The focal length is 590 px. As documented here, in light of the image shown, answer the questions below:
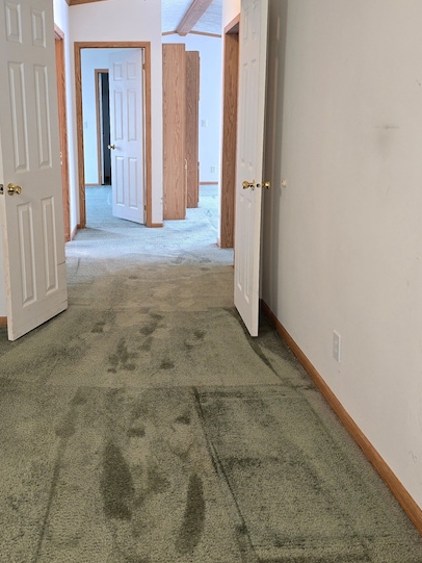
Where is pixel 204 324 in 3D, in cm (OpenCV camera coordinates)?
(-5, 27, 383)

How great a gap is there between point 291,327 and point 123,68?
4667 millimetres

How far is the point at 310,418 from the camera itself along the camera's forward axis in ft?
8.86

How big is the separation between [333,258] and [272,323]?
1.20 metres

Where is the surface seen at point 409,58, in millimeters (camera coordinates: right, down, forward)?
(647, -729, 1926)

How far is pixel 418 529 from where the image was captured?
79.8 inches

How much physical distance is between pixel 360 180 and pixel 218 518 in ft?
4.44

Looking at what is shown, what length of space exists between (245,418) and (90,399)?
28.9 inches

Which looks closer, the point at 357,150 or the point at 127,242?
the point at 357,150

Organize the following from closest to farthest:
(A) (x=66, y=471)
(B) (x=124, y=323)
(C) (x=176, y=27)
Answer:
(A) (x=66, y=471) < (B) (x=124, y=323) < (C) (x=176, y=27)

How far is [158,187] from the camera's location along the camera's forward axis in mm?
6877

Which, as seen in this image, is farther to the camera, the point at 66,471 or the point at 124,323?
the point at 124,323

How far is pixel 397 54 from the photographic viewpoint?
6.57ft

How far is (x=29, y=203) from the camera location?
345 cm

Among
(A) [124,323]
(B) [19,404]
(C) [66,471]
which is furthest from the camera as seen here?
(A) [124,323]

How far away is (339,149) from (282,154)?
100cm

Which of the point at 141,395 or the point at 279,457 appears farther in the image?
the point at 141,395

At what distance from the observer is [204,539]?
76.7 inches

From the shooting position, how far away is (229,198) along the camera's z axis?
5745mm

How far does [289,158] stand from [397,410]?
5.61ft

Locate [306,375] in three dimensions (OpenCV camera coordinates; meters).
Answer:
(0.48, 0.47, 3.13)

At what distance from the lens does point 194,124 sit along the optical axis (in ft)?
25.6

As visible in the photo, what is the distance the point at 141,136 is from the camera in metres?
6.72
